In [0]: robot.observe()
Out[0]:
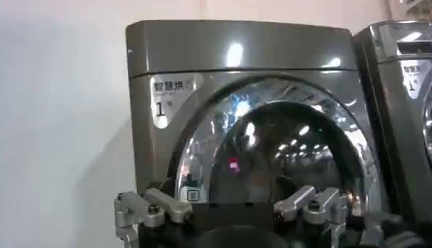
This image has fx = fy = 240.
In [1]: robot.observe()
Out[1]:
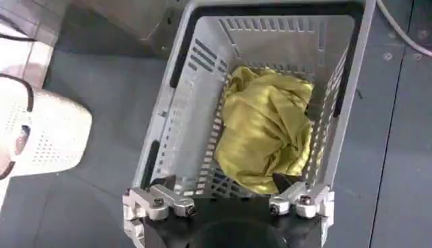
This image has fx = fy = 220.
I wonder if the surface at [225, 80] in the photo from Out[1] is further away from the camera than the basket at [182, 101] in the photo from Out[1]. yes
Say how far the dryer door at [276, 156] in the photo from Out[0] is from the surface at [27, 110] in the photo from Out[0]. approximately 107.0 centimeters
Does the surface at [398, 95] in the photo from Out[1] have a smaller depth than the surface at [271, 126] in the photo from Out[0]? yes
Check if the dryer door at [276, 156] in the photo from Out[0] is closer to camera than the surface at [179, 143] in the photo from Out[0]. no
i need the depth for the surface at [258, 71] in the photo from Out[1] approximately 53.7 centimeters
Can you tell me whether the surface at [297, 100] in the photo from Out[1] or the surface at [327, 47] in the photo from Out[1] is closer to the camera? the surface at [327, 47] in the photo from Out[1]
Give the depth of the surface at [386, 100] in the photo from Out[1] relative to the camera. approximately 45.1 centimeters
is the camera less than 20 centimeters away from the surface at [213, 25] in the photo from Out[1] no
